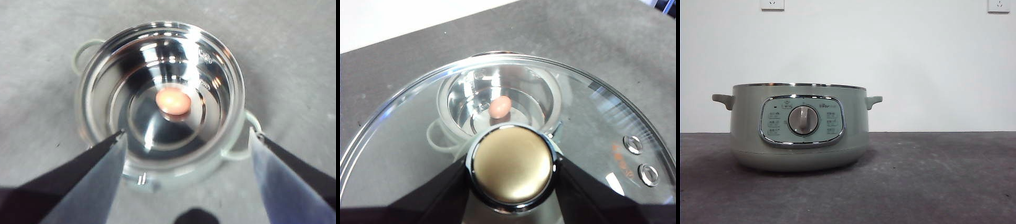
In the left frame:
The width of the pot at pixel column 138, row 118 is 22.6 cm.
In reality, the egg at pixel column 173, row 101 is 5.5 cm wide.
The distance from the egg at pixel column 173, row 101 to the pot at pixel column 138, row 118 is 6.7 cm.
The distance from the camera to the egg at pixel column 173, row 101 comes out to 43.3 cm.
